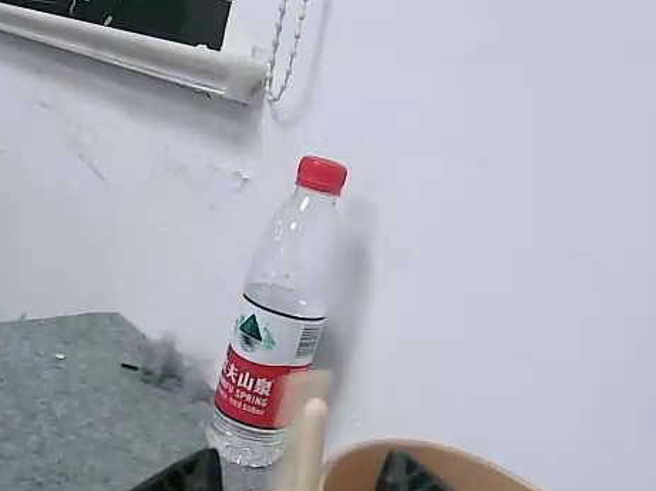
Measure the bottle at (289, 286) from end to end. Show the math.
Real size: about 21.4 cm
Edge pixels: (240, 465), (324, 159)
Apparent size = sqrt((324 - 240)^2 + (465 - 159)^2) = 317 px
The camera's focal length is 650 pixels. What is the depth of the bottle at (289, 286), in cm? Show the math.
Distance = focal length * real size / apparent size = 650 * 21.4 / 317 = 43.9 cm
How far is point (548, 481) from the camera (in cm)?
37.5
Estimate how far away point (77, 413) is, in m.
0.47
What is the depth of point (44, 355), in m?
0.53
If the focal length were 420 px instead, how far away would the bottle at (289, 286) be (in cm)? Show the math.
Distance = focal length * real size / apparent size = 420 * 21.4 / 317 = 28.4 cm
